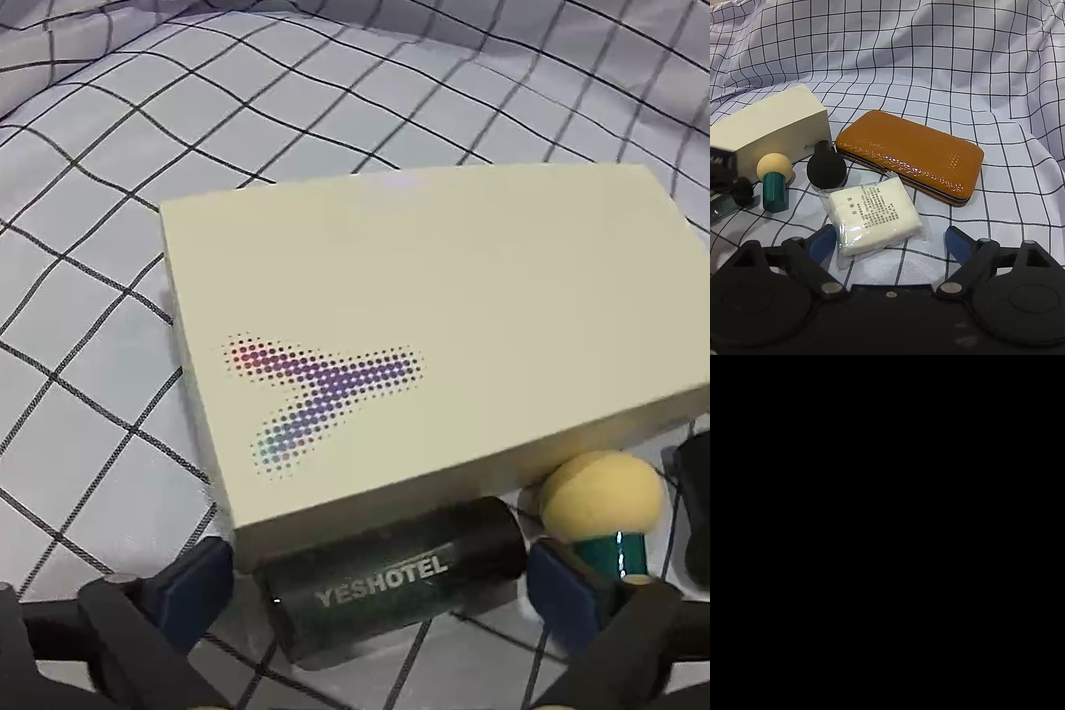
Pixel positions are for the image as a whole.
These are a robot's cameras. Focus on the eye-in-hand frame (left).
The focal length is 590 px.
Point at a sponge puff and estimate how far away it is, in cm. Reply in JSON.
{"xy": [599, 487], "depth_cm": 15.3}
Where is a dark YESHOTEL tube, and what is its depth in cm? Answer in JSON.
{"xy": [393, 591], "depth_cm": 13.6}
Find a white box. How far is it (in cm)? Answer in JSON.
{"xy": [440, 322], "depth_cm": 14.1}
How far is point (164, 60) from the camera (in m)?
0.240
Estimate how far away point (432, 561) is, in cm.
14.0
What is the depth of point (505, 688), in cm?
14.6
